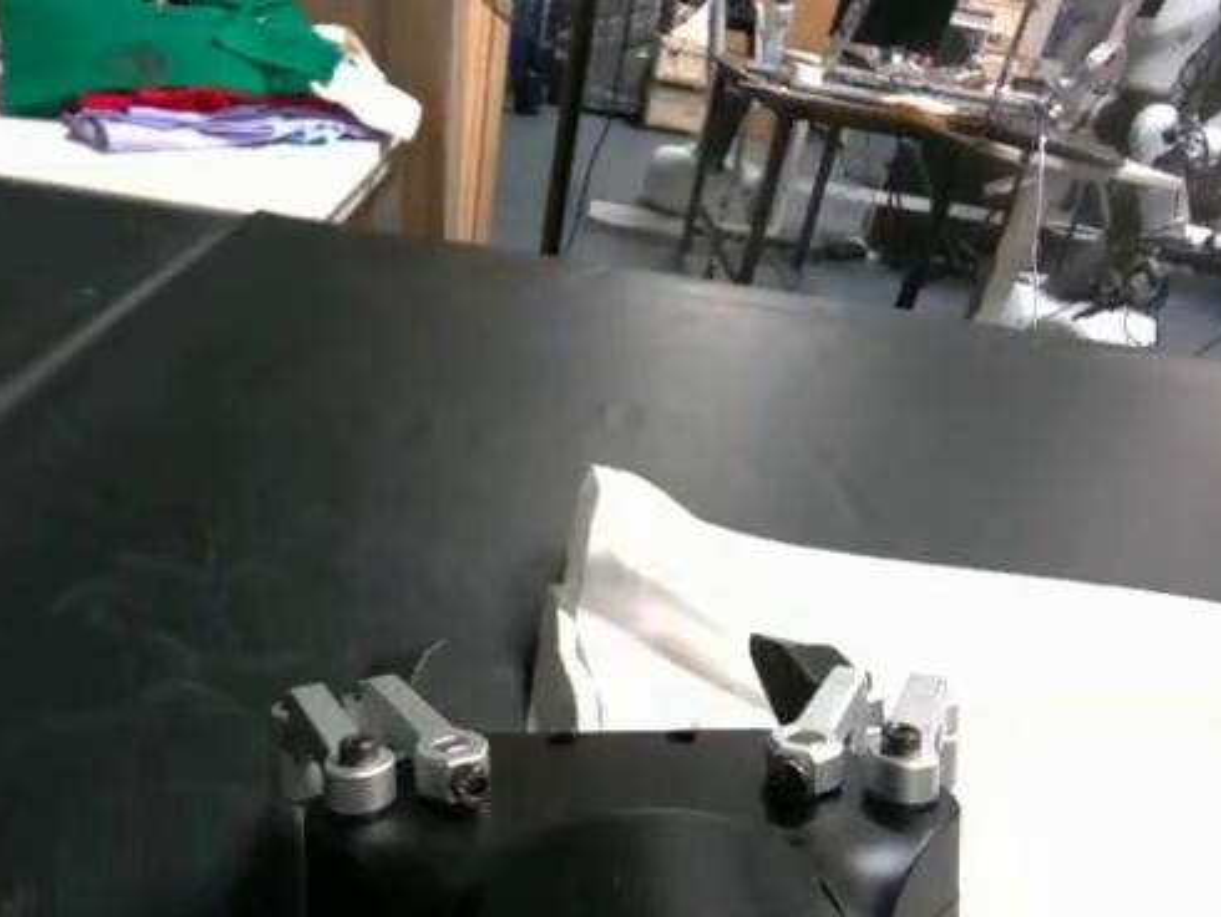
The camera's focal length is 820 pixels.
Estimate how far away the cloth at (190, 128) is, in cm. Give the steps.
Real size ≈ 25.5 cm
Edge pixels: (71, 128), (365, 128)
Size in pixels = 365 − 71 = 294 px
Distance = focal length × real size ÷ size in pixels = 820 × 25.5 ÷ 294 = 71.1 cm
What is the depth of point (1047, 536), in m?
0.364
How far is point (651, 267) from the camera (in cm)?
311.3
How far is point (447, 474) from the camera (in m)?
0.334
